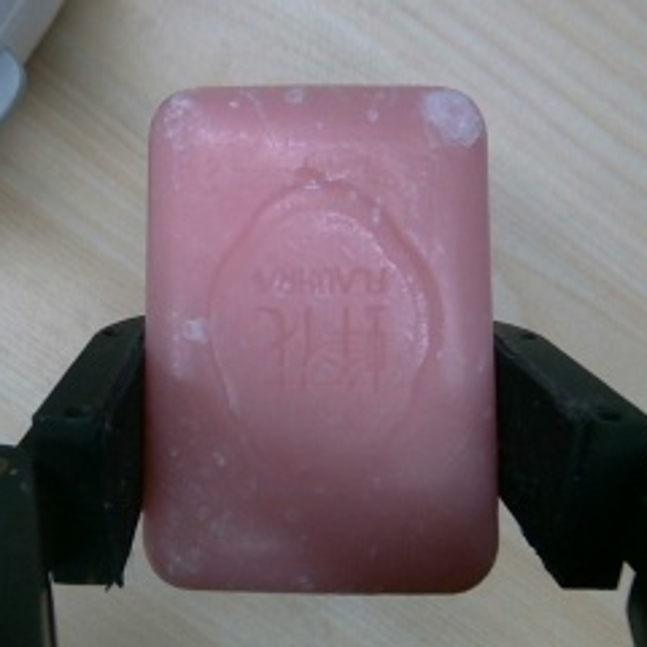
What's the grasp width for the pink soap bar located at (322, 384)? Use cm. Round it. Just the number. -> 5
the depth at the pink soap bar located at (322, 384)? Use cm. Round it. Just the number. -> 8
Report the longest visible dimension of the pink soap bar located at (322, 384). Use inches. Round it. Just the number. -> 3
